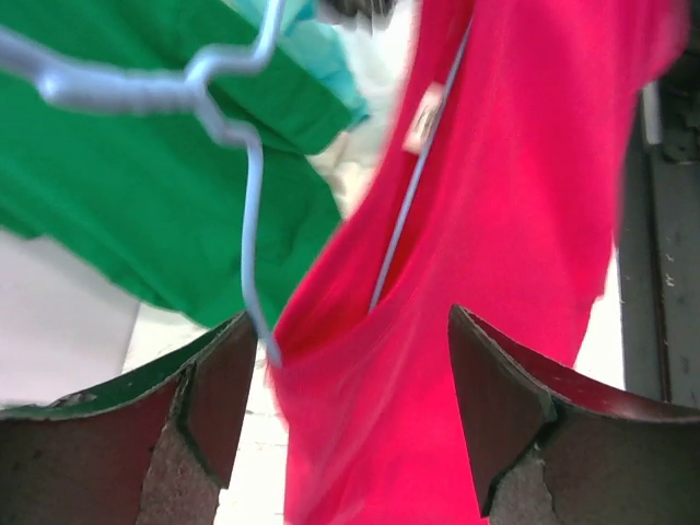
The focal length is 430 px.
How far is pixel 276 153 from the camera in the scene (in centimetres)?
44.4

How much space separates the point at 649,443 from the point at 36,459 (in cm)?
7.0

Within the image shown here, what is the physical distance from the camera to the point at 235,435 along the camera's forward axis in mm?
123

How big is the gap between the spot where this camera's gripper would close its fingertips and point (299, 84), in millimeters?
278

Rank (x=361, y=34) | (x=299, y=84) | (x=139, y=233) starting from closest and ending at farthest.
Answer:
(x=299, y=84), (x=139, y=233), (x=361, y=34)

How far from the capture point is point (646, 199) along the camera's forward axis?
451 mm

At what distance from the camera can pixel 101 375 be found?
26.49 inches

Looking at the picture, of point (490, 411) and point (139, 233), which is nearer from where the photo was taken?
point (490, 411)

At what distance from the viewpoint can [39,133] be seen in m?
0.39

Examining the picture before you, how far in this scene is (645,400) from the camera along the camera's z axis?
7.0 cm

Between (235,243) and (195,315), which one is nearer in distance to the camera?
(235,243)

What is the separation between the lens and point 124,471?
6.4 centimetres

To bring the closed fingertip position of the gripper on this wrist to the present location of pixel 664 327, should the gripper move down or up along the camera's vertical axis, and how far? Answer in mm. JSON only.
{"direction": "down", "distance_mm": 42}

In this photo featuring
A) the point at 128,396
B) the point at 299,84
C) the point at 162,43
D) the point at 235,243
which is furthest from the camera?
the point at 235,243

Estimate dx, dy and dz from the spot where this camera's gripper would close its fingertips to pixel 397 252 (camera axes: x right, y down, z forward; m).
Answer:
(0.020, -0.024, 0.046)

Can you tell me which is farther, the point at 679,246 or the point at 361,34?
the point at 361,34

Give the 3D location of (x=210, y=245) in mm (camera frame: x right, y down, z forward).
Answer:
(-187, -24, 547)

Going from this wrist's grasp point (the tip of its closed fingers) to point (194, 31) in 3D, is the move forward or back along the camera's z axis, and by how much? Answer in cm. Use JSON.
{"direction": "forward", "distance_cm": 15.7}

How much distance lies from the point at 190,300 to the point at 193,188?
197 mm

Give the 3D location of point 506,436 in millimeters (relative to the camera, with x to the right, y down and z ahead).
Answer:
(33, 37, 93)

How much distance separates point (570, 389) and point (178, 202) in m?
0.48

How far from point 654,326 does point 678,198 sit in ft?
0.44

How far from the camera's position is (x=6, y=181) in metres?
0.43

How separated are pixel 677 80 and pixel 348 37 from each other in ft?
1.25

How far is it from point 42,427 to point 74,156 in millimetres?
458

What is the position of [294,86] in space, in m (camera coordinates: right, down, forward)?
(-0.053, -0.151, 0.363)

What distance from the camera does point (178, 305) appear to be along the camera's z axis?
1.968 feet
